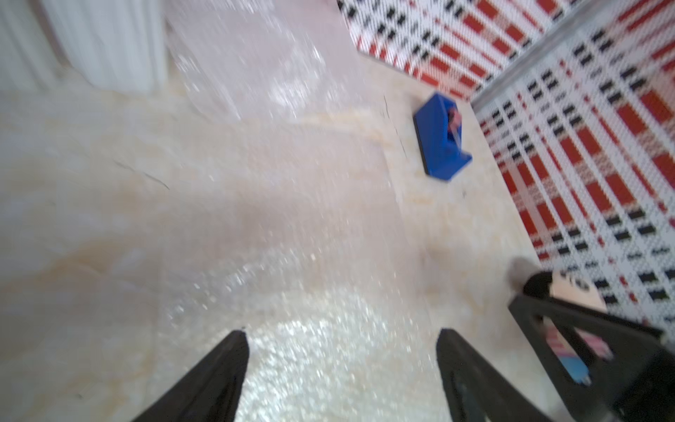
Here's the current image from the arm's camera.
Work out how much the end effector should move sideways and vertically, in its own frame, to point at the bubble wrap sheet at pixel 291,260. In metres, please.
Left 0.054 meters, then down 0.078 meters.
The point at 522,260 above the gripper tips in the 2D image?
Yes.
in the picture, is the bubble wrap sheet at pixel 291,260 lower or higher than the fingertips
Higher.
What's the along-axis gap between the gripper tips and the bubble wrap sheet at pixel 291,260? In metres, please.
0.148 meters.
